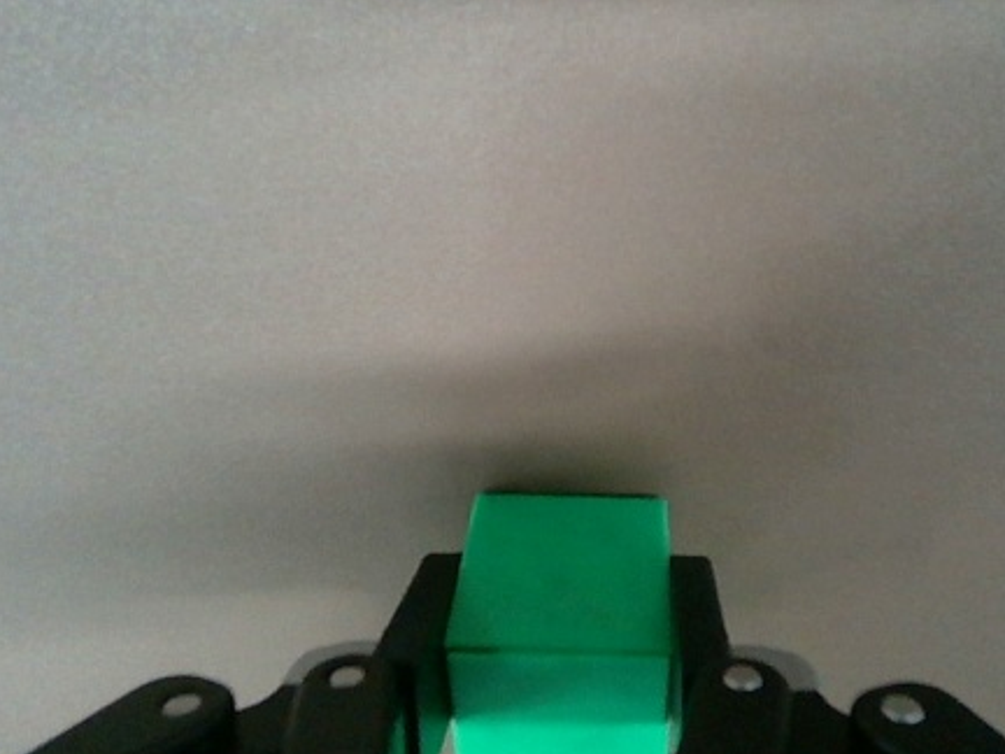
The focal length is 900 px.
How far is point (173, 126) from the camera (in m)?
0.132
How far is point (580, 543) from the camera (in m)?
0.150
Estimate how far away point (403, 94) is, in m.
0.130
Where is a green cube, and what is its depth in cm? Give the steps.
Location: (559, 627)
Opposite edges: (449, 641), (670, 644)
Apparent size = √((670 − 449)² + (644 − 641)²) = 221 px
Real size ≈ 3.2 cm
Depth = focal length × real size ÷ apparent size = 900 × 3.2 ÷ 221 = 13.0 cm
